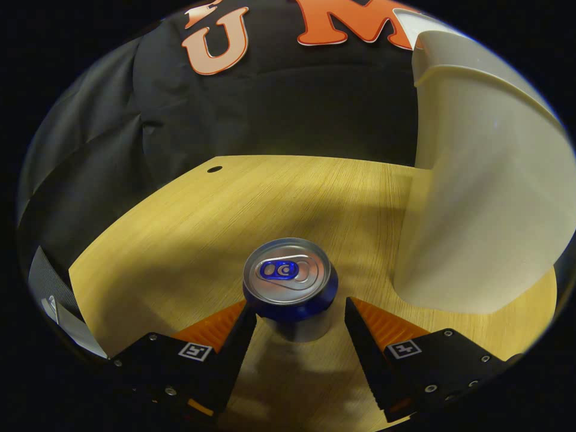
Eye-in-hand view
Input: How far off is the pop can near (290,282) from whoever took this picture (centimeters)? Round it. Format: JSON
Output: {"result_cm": 11}
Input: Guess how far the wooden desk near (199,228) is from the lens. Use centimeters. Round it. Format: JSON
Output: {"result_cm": 32}
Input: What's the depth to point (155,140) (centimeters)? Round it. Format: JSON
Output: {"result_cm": 57}
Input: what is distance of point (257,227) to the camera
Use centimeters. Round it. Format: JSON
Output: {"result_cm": 30}
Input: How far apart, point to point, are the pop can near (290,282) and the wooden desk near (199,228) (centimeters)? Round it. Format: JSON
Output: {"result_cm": 27}
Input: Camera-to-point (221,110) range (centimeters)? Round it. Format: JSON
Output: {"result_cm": 52}
